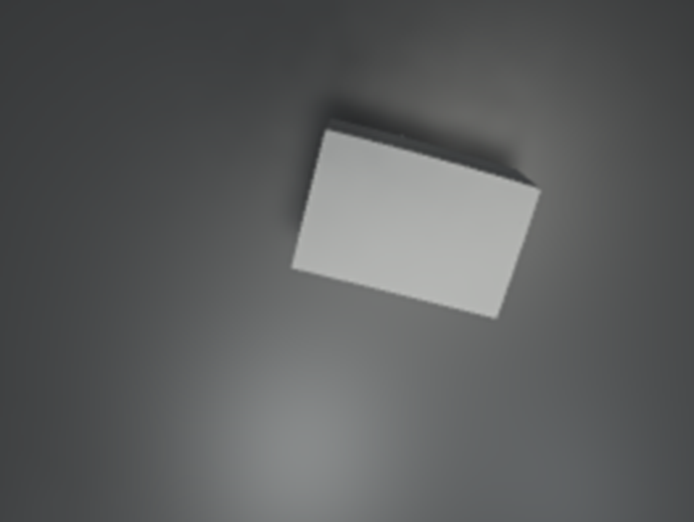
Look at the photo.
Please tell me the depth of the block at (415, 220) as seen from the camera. 11.4 inches.
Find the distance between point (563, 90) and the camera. 12.4 inches.
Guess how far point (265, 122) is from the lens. 12.7 inches.
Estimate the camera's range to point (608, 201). 13.0 inches.
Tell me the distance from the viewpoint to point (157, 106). 12.7 inches.
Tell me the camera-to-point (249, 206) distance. 13.2 inches.
